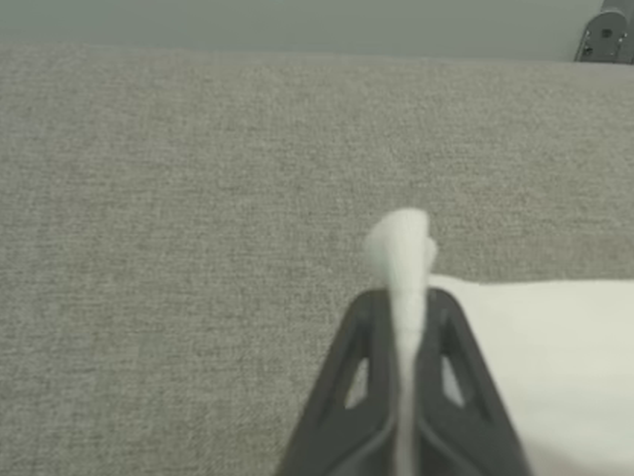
**Question:** What's the camera's distance to point 142,411? Tell me briefly.
**Answer:** Maybe 0.165 meters.

**Question:** Checking: how far is point 602,263 from my camera right now? Answer in a sentence.
**Answer:** The camera is 0.206 meters from point 602,263.

**Question:** Point 379,41 is how far from the camera? Tell me briefly.
**Answer:** About 0.563 meters.

**Question:** Compute the depth of point 301,312 in camera coordinates. Tell me briefly.
**Answer:** Estimated at 0.187 meters.

**Question:** Find the depth of point 295,0. Tell me briefly.
**Answer:** Maybe 0.538 meters.

**Question:** How far from the camera would you say point 497,166 is? Answer in a sentence.
**Answer:** I'd say 0.234 meters.

**Question:** Would you say point 209,212 sits under 0.12 meters away from the camera?
**Answer:** No

